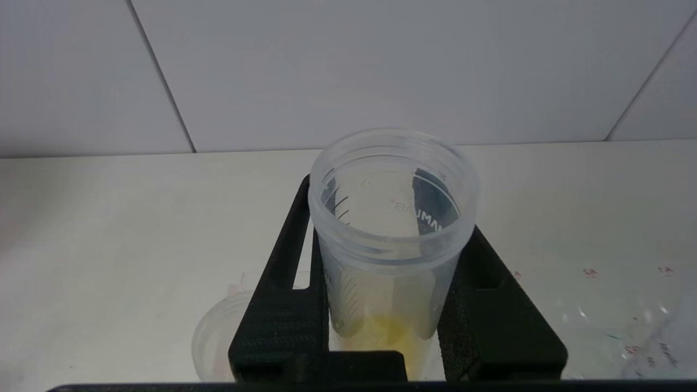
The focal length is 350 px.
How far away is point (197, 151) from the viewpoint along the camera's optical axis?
0.338 metres

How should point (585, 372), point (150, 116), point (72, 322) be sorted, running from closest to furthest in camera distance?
point (585, 372), point (72, 322), point (150, 116)

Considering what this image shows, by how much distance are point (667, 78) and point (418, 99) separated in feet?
0.704

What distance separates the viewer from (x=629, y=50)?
0.279m

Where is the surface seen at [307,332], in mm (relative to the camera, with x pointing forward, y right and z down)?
(69, -7, 27)

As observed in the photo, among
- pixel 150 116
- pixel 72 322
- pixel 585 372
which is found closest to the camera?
pixel 585 372

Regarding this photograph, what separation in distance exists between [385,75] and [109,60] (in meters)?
0.214

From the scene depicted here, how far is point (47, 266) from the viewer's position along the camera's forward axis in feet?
0.874

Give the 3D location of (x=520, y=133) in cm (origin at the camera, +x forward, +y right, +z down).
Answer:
(33.8, 17.0, -5.8)

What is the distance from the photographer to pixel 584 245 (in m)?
0.269

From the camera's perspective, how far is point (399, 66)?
0.281 metres

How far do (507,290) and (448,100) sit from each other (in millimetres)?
258

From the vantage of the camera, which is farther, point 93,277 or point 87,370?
point 93,277

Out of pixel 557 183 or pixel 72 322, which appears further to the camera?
pixel 557 183

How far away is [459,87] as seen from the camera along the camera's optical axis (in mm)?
298

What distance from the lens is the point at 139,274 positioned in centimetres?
26.1

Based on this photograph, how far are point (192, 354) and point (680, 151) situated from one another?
461mm

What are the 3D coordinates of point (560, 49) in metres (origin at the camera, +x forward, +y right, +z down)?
(0.276, 0.171, -0.114)

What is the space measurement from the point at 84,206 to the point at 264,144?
0.165 m

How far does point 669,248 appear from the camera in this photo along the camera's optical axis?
10.45 inches

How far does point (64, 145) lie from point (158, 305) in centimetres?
19.7

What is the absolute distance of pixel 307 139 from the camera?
1.095 feet

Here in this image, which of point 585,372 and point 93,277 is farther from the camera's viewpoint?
point 93,277
